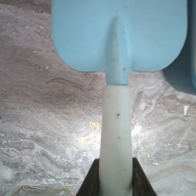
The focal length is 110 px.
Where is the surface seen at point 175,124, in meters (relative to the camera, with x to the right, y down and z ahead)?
(0.143, 0.046, 0.181)

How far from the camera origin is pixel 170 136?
0.18 metres

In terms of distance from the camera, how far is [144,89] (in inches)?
6.64

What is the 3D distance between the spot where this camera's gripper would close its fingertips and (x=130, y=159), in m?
0.03

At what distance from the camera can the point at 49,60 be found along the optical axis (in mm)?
156

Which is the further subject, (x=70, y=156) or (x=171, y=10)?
(x=70, y=156)

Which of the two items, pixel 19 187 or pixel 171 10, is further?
pixel 19 187

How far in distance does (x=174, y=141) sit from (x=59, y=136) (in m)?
0.20

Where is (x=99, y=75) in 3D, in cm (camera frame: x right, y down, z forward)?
(0.4, -3.0, 16.2)

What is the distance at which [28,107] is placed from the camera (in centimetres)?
16.3

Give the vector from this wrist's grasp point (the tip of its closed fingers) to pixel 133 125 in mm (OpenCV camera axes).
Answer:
(46, -9, 83)

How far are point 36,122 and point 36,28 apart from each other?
0.370ft

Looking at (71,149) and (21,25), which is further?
(71,149)

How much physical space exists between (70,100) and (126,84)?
0.360 feet

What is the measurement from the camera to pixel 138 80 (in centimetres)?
16.6

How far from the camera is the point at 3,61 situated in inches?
6.05

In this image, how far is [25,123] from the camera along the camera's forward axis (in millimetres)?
166

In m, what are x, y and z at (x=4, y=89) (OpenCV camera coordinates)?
(-0.115, -0.010, 0.158)

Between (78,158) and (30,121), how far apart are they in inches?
3.44

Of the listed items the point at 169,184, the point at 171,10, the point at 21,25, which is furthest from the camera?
the point at 169,184

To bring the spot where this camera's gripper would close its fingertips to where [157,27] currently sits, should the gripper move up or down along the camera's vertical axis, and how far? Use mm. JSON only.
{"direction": "up", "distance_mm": 97}

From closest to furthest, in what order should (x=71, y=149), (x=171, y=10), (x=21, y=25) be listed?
(x=171, y=10)
(x=21, y=25)
(x=71, y=149)

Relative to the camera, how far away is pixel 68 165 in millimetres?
179

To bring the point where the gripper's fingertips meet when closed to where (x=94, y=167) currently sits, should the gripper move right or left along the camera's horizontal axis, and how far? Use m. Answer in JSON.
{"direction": "left", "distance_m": 0.017}

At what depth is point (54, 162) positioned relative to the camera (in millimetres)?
177

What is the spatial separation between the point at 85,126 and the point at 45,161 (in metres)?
0.07

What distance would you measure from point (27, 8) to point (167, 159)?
1.000ft
